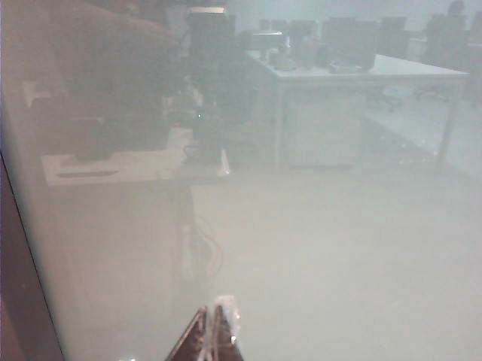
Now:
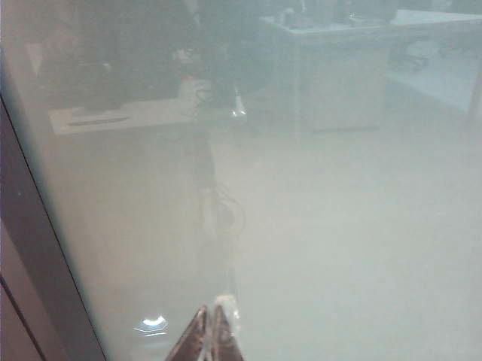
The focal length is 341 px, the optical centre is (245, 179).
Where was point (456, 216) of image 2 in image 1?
[408, 312]
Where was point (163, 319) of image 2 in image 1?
out of view
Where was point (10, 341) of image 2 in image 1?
out of view
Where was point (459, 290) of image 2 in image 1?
out of view
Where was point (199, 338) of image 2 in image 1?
on the gripper
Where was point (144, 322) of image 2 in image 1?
out of view
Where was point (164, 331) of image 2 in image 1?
out of view
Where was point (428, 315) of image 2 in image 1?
out of view
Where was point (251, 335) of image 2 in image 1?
out of view
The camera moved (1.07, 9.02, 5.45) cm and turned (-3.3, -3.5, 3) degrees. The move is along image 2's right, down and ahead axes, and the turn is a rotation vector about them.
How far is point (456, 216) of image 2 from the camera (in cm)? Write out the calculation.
Match in image 1: (408, 312)
Lens distortion: small
Corrected for the turn = (408, 312) rotated by (3.3, 3.5, -3) degrees = (437, 284)
Disparity in y = 284 − 216 = 68 px
Pixels from centre = 284 − 179 = 105 px
Depth = (focal length × move down − pixels from centre × move ahead) / disparity = (341 × 9.02 − 105 × 5.45) / 68 = (3075.82 − 572.25) / 68 = 2503.57 / 68 = 36.8 cm
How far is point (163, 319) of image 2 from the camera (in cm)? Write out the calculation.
Match in image 1: out of view, so can't triangulate
Depth by eye ≈ 42.5 cm
